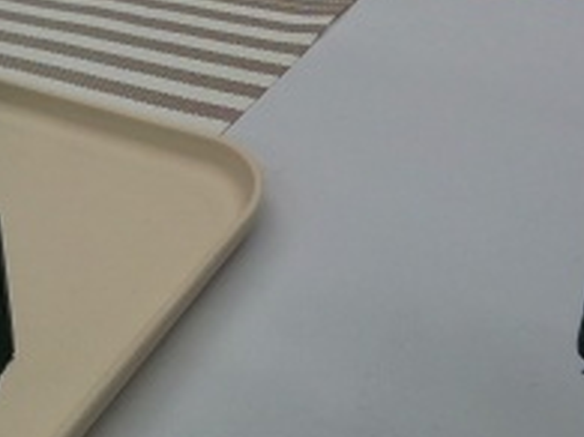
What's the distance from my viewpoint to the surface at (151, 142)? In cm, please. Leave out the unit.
24.5

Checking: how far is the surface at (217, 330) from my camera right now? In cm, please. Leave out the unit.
18.4

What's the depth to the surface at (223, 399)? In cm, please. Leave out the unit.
16.7

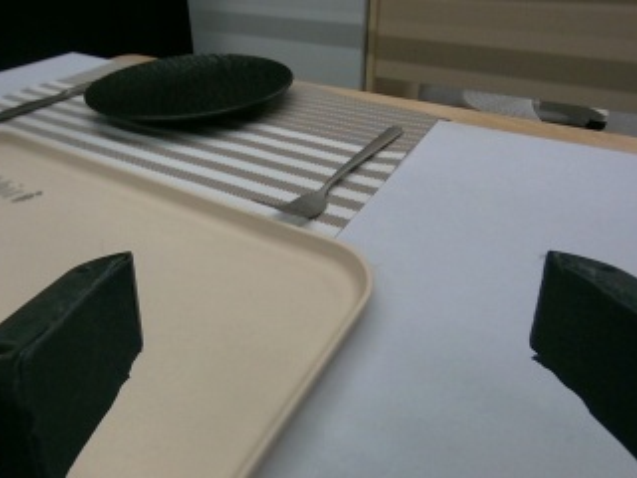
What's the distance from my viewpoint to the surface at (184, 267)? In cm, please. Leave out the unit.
23.2

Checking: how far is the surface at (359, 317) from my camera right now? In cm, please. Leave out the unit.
20.8

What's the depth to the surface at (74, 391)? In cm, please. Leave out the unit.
6.5

